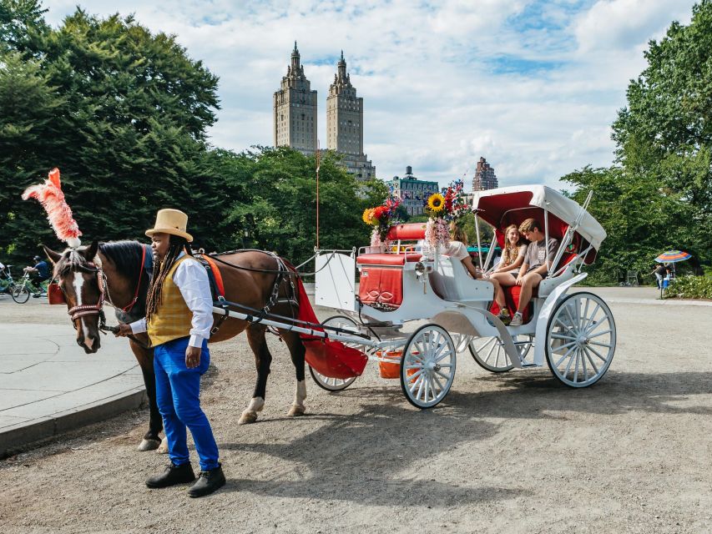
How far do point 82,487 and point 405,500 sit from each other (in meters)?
2.32

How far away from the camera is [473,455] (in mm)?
4922

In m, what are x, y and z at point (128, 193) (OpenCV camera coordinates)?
(-10.63, -3.46, 27.85)

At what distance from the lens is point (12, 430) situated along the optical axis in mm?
5159

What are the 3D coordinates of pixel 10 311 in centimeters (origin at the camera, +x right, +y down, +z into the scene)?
(-1041, 134, 1787)

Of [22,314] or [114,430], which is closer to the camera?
[114,430]

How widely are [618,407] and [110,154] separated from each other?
83.2ft

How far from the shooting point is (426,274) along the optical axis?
679cm

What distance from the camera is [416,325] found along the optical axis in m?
13.1

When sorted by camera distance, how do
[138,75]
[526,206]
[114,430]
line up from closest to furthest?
[114,430] → [526,206] → [138,75]

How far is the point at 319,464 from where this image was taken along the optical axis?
187 inches

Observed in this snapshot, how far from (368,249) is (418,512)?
436 cm

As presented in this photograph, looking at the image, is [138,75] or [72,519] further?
[138,75]

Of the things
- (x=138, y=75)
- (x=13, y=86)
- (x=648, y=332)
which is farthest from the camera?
(x=138, y=75)

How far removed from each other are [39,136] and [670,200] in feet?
107

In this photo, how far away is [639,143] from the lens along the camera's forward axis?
35461 millimetres

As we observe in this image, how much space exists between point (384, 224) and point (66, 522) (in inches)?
191

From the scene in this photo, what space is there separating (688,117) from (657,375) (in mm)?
27334

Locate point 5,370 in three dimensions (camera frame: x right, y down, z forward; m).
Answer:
(-4.67, 1.37, 7.89)

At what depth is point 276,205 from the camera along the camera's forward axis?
35.3 meters

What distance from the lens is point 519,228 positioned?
26.4 ft

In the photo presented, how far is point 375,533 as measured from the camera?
11.4 ft

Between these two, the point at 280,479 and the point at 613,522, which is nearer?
the point at 613,522
